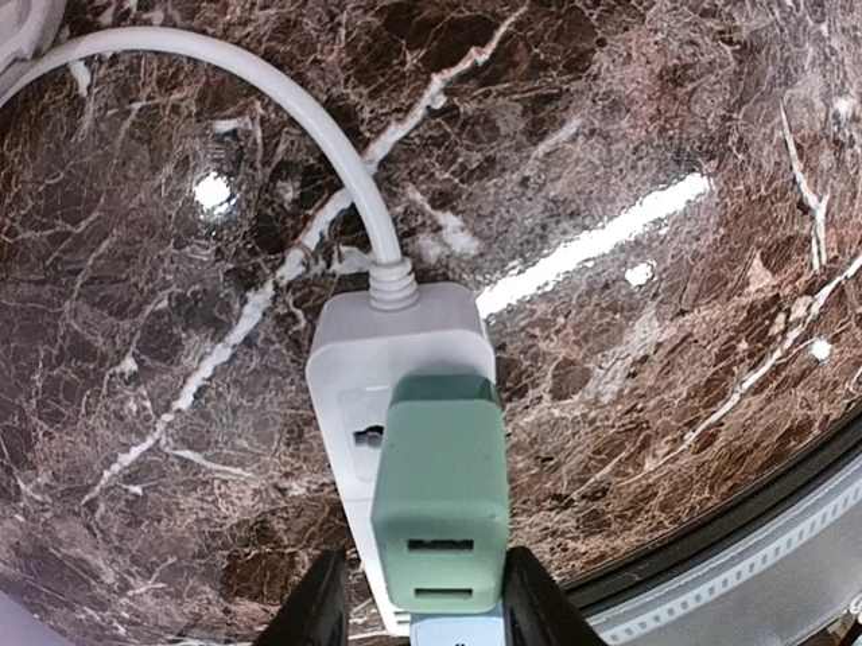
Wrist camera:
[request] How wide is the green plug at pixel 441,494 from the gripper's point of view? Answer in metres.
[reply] I'd estimate 0.025 metres.
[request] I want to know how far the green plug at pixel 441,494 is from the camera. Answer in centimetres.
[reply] It's 8.0 centimetres away.
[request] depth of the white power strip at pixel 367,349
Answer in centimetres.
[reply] It's about 11.2 centimetres away.
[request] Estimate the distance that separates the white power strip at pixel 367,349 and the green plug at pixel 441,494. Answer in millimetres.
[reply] The distance is about 44 millimetres.
